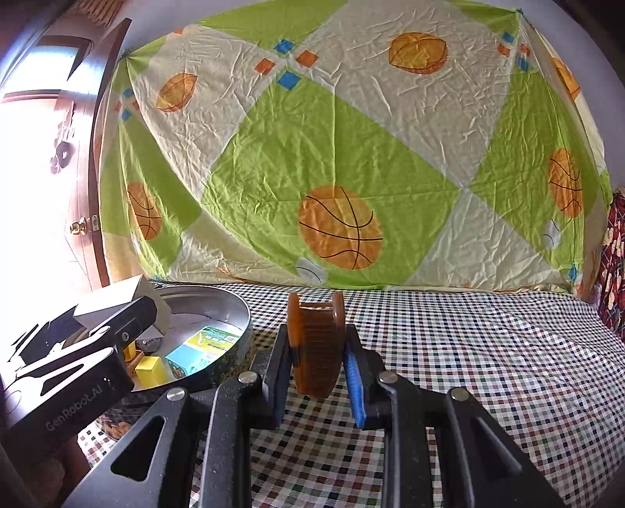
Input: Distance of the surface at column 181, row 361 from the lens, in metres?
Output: around 0.21 m
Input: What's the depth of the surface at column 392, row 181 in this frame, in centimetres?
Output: around 39 cm
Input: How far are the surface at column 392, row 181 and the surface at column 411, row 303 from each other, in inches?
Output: around 9 in
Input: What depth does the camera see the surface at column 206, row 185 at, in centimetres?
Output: around 46 cm
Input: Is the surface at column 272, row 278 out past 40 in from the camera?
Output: no
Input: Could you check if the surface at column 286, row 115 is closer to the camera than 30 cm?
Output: no
